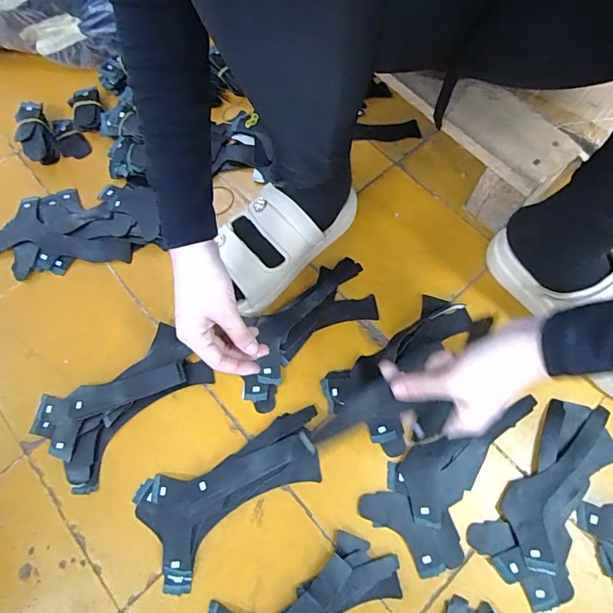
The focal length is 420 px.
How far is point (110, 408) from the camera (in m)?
0.484
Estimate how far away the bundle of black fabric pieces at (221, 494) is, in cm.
45.1
